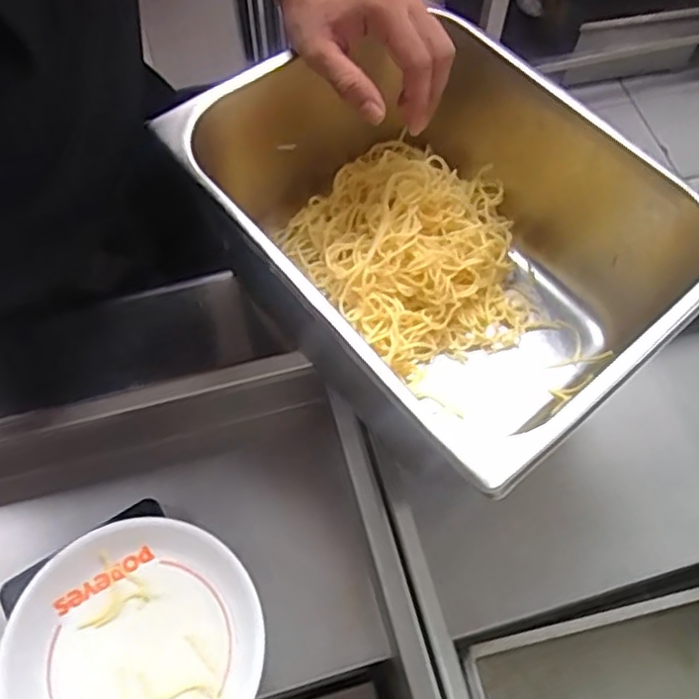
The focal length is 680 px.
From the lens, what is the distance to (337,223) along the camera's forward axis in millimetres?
564

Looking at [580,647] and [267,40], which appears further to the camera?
[267,40]

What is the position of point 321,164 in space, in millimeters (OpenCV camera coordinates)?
(-24, -164, 602)

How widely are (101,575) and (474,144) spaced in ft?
1.501

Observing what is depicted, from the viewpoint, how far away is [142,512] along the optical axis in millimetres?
541

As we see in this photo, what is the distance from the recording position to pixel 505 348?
55.1cm

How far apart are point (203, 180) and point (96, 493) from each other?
0.321 meters

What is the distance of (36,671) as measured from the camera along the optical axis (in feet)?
1.568

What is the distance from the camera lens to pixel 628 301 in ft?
1.735

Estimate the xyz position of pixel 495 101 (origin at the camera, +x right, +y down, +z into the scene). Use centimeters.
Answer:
(11.8, -20.1, 54.3)

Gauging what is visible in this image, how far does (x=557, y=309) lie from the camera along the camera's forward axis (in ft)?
1.857

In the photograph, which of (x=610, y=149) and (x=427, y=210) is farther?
(x=427, y=210)

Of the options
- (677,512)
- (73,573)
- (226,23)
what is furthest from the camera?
(226,23)

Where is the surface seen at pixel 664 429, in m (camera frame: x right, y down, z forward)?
(0.280, 0.071, 0.602)

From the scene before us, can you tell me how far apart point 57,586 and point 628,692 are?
52.1cm

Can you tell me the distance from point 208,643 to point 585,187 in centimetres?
43.4

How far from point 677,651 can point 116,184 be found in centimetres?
65.5

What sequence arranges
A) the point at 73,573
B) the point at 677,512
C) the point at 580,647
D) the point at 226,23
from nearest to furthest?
the point at 73,573 < the point at 677,512 < the point at 580,647 < the point at 226,23

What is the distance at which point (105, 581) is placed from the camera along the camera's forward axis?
511 mm

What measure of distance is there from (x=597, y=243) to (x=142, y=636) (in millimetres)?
448

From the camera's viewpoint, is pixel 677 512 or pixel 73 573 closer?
pixel 73 573

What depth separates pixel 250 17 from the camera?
1.423m

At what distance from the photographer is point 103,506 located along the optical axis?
0.605m
